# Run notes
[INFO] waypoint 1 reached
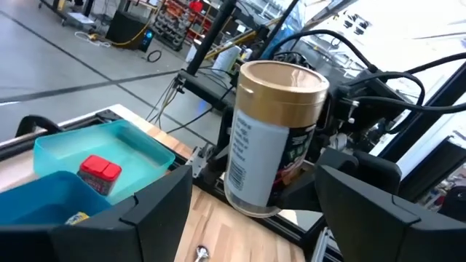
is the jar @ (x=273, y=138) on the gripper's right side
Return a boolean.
True
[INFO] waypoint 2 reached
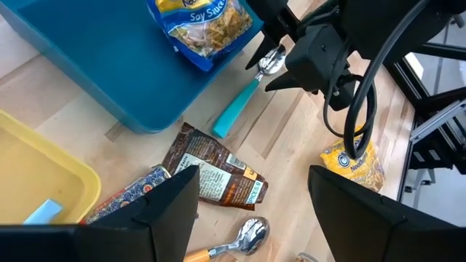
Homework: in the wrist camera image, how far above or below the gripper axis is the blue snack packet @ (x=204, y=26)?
Up 0.079 m
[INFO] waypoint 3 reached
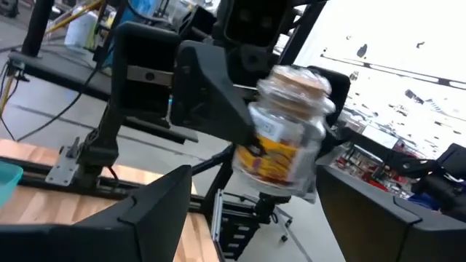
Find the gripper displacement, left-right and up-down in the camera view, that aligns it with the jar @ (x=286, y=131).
Right 0.013 m, up 0.020 m
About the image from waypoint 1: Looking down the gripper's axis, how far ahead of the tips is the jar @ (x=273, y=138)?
Approx. 0.045 m
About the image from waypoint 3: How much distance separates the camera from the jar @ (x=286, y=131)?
Approx. 0.106 m
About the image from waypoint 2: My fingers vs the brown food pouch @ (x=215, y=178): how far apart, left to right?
Left 0.034 m
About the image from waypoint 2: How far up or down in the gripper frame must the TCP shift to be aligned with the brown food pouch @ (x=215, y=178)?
Down 0.089 m
